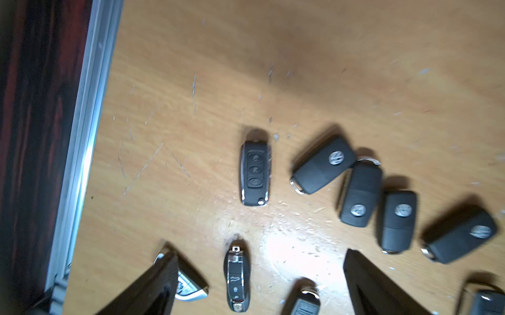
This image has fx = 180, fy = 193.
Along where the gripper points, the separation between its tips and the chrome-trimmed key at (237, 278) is 6.1cm.
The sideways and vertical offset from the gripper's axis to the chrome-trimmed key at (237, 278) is 2.5cm left and 11.8cm down.
